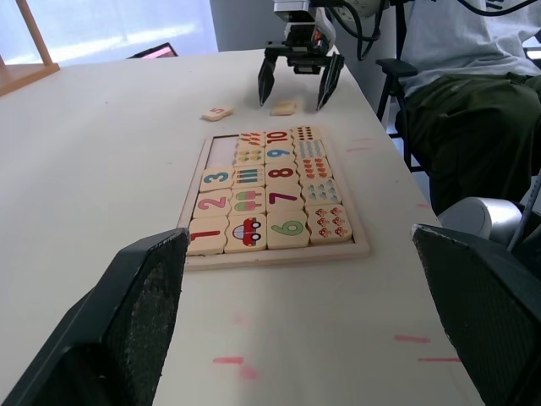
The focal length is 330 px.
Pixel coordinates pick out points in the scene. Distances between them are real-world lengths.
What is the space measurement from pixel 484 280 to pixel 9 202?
1.211 feet

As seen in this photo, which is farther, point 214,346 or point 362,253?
point 362,253

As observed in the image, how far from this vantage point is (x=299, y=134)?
1.153 feet

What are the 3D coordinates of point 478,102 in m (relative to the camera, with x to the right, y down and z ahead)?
(0.503, -0.247, 0.793)

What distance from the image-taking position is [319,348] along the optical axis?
16.5cm

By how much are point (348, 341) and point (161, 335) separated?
0.12 meters

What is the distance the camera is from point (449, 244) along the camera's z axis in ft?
0.27

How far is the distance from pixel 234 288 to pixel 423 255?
0.418ft

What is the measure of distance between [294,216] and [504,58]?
1024mm

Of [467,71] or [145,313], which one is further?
[467,71]

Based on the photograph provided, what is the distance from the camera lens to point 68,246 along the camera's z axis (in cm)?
24.2

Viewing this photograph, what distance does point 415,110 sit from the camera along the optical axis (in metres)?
0.93

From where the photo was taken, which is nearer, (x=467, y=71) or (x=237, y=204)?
(x=237, y=204)

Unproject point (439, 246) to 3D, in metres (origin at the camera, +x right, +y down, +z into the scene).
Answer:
(0.045, 0.011, 0.088)

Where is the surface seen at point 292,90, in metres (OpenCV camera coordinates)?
(0.030, -0.168, 0.484)

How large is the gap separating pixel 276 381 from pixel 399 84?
3.382 feet

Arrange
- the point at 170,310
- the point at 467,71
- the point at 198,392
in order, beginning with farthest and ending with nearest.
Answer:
the point at 467,71
the point at 198,392
the point at 170,310

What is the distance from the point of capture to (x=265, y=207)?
0.25m

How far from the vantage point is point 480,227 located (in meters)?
0.39

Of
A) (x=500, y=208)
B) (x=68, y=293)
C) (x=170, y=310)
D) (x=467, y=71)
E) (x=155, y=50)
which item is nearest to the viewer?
(x=170, y=310)

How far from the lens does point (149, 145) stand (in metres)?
0.38

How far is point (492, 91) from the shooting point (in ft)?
2.60
